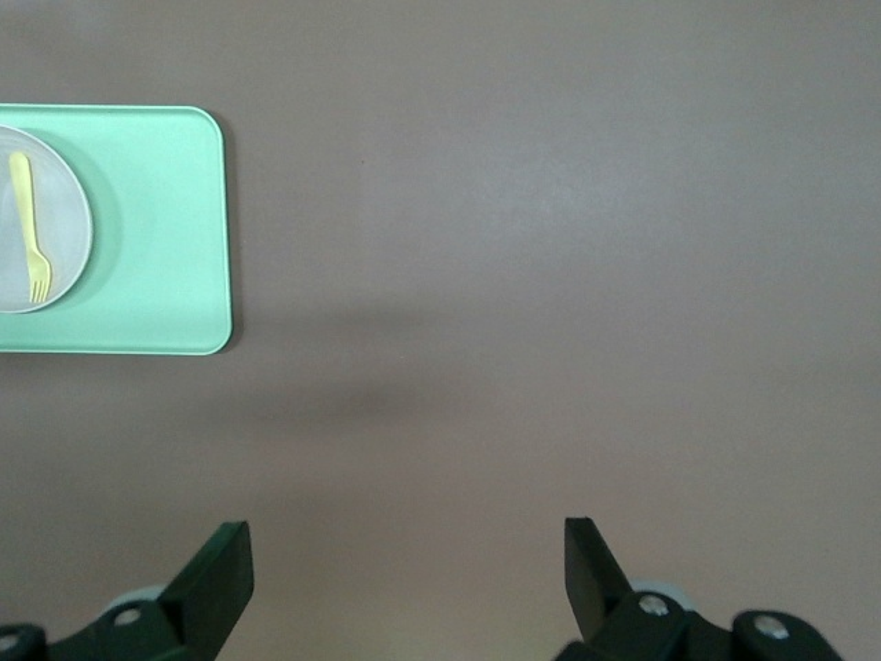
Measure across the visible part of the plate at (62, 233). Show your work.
Actual size ~ 17.3 cm
Opposite edges: (46, 145), (46, 305)
Size in the image = 305 - 145 = 160 px
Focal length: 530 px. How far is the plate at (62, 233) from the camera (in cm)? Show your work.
Distance from the camera = focal length * actual size / size in the image = 530 * 17.3 / 160 = 57.3 cm
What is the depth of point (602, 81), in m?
0.546
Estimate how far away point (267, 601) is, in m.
0.657
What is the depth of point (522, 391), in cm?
60.4
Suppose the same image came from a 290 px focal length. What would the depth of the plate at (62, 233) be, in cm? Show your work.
Distance from the camera = focal length * actual size / size in the image = 290 * 17.3 / 160 = 31.4 cm
